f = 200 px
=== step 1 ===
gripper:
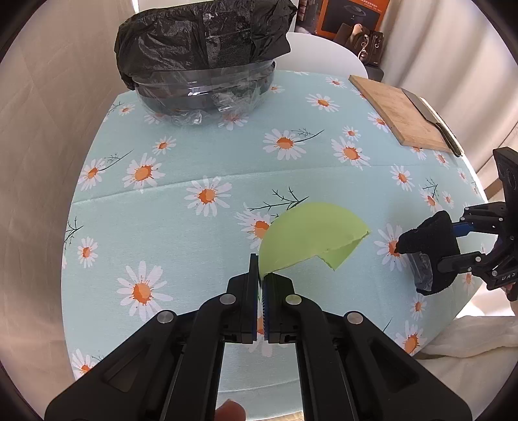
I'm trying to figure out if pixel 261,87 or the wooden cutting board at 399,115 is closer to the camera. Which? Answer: pixel 261,87
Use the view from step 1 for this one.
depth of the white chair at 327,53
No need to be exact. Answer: 44 cm
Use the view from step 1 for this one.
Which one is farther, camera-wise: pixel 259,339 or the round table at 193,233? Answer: the round table at 193,233
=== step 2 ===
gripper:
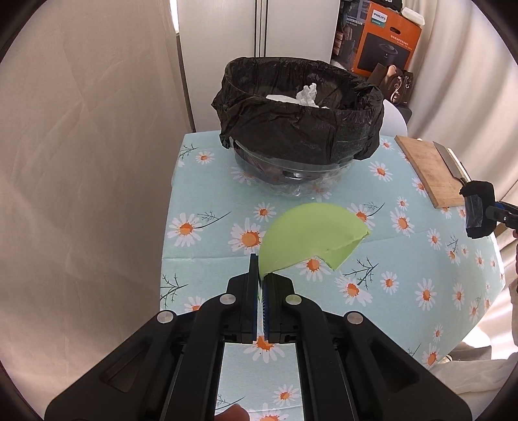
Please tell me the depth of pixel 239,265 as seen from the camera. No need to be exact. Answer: 28 cm
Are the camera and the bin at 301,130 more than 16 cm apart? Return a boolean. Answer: true
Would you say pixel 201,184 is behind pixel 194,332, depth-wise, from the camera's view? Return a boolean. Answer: true
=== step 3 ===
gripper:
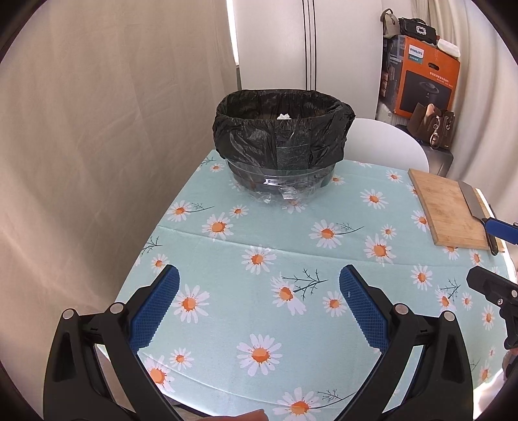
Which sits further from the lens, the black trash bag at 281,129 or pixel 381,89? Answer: pixel 381,89
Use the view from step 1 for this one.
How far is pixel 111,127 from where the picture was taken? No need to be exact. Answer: 28 cm
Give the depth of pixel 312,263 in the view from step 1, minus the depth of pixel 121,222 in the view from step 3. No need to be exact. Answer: -29 cm
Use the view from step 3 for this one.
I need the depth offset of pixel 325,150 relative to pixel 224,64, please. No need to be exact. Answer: -68 cm
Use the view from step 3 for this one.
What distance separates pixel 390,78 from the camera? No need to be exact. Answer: 86 cm
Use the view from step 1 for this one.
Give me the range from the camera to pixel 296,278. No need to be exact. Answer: 19 cm
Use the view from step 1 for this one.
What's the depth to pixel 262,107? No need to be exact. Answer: 31 cm
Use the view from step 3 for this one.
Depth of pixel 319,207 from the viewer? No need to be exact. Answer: 39 cm
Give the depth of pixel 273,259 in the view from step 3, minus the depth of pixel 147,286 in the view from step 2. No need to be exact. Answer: -23 cm
